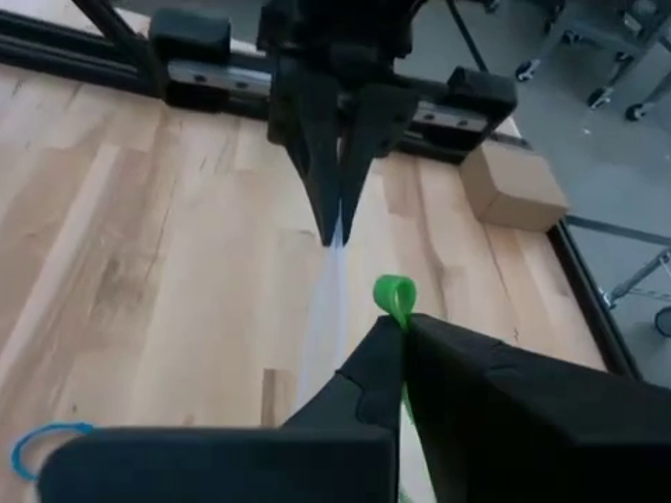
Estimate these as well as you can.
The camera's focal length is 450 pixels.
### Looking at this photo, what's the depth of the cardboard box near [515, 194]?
54.4 cm

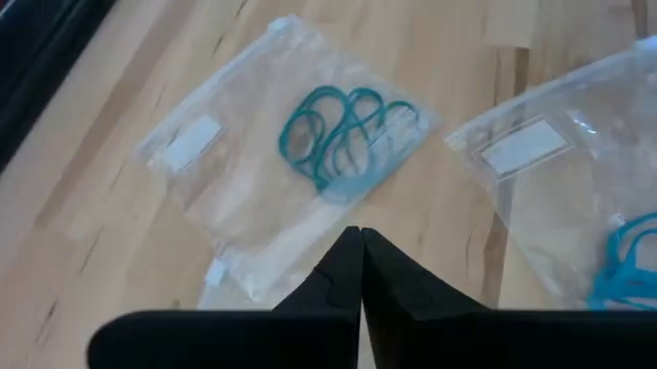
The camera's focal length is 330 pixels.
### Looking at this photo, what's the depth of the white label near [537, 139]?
20.6 cm

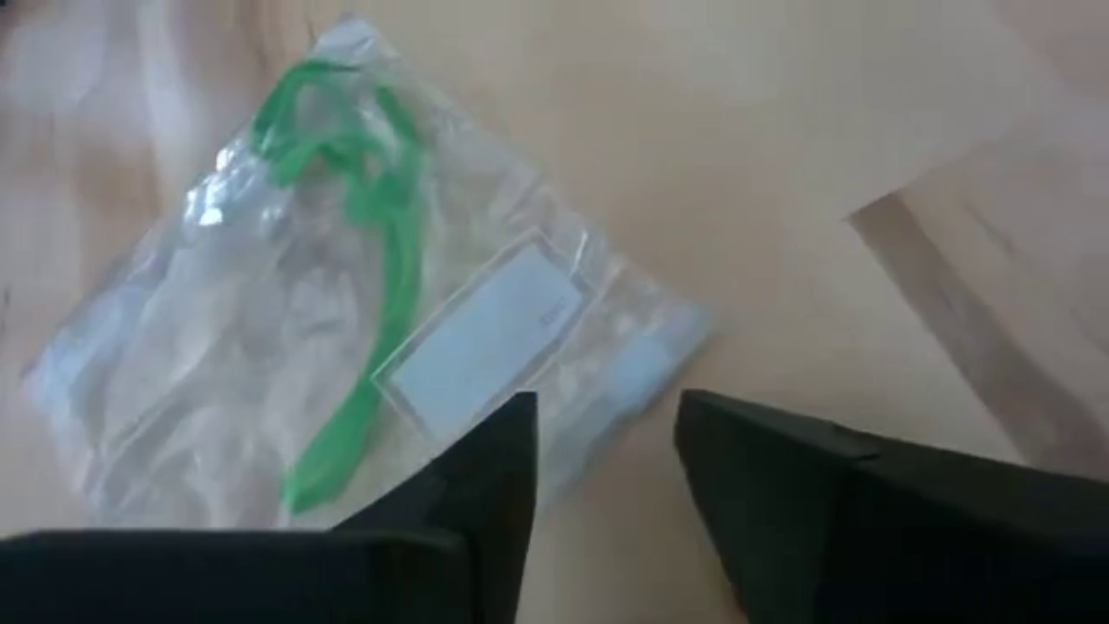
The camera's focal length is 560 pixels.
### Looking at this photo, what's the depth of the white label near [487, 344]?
13.0 cm

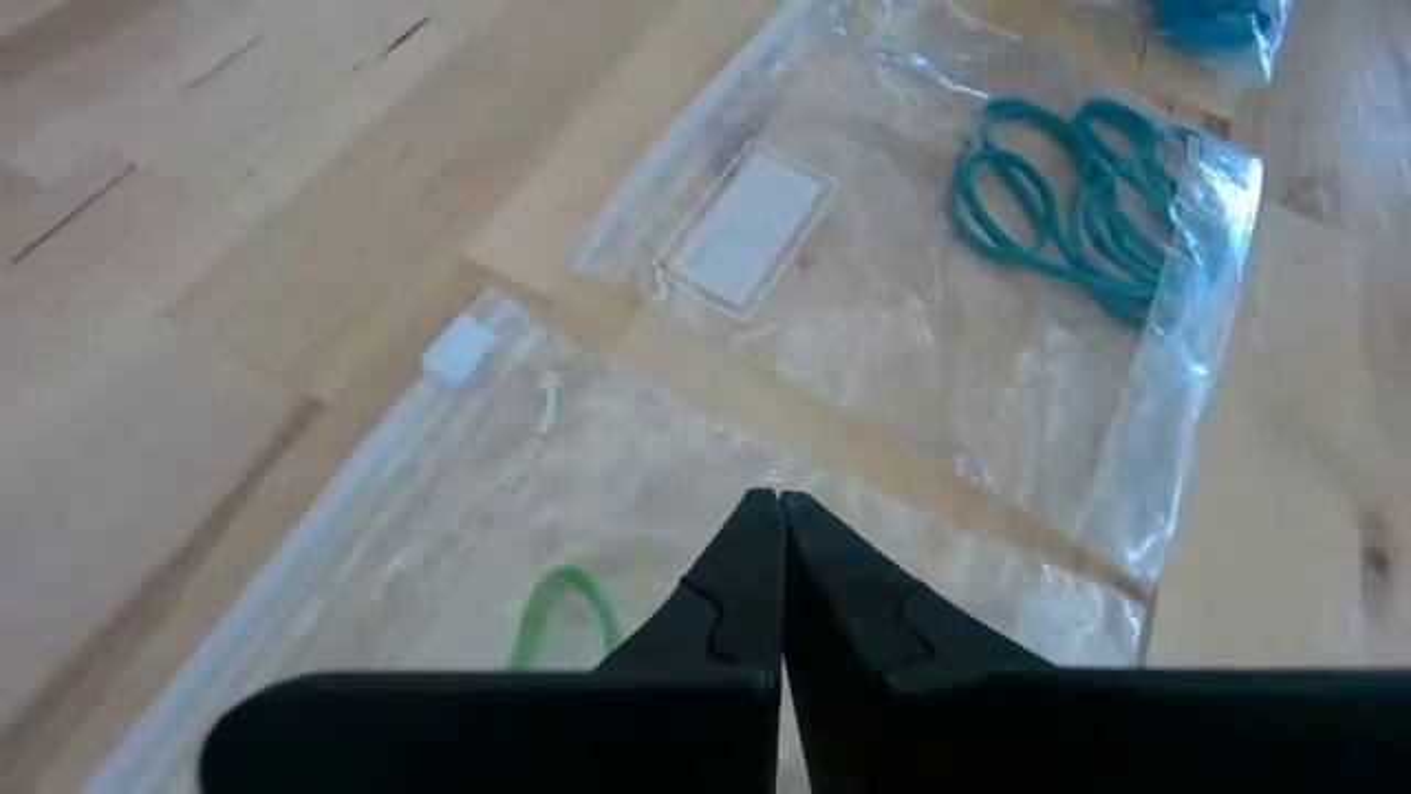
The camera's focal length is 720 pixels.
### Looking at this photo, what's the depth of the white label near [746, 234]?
18.2 cm

